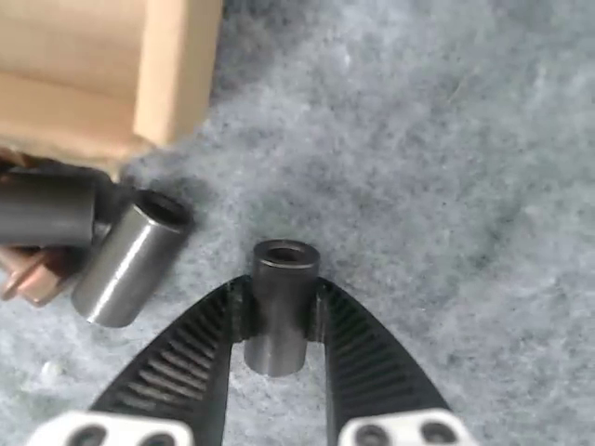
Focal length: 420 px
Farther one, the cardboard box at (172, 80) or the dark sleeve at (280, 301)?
The dark sleeve.
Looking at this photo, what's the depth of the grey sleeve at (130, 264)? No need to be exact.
10 cm.
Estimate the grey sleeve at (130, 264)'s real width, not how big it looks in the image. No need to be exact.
2 cm.
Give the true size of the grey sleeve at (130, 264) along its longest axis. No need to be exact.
4 cm.
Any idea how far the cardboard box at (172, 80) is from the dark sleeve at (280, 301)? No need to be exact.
6 cm.
